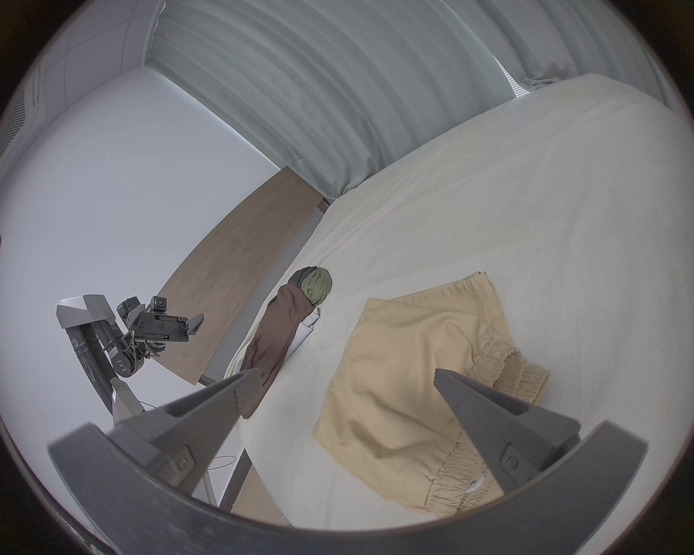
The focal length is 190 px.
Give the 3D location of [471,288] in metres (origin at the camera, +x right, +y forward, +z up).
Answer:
(0.165, 0.218, -0.014)

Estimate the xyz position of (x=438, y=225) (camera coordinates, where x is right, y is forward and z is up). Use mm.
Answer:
(195, 363, 112)

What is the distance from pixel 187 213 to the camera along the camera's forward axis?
2.775ft

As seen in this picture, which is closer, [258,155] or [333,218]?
[333,218]

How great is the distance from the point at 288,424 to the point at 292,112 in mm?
1532

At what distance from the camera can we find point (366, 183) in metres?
1.117

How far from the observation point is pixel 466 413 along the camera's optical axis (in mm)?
60

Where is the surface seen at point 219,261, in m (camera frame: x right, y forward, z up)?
(-0.682, 0.888, 0.093)

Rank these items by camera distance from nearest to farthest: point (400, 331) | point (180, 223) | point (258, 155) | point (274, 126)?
point (400, 331)
point (180, 223)
point (274, 126)
point (258, 155)

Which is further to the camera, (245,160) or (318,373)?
(245,160)

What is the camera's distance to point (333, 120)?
937 millimetres

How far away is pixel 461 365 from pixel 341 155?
52.70 inches

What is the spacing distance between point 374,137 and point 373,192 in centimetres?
46.5

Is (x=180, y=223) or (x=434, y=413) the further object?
(x=180, y=223)

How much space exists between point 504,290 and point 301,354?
0.428 metres

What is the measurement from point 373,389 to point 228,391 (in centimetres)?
19.4

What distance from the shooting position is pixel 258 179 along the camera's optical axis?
1.182m

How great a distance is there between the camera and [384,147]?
1001 millimetres

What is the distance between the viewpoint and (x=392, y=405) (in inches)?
7.27

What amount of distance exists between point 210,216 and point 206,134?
28.79 inches

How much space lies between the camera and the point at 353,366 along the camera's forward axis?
0.252m

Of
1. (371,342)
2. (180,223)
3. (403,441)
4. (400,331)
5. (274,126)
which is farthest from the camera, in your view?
(274,126)

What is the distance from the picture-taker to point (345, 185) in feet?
4.300
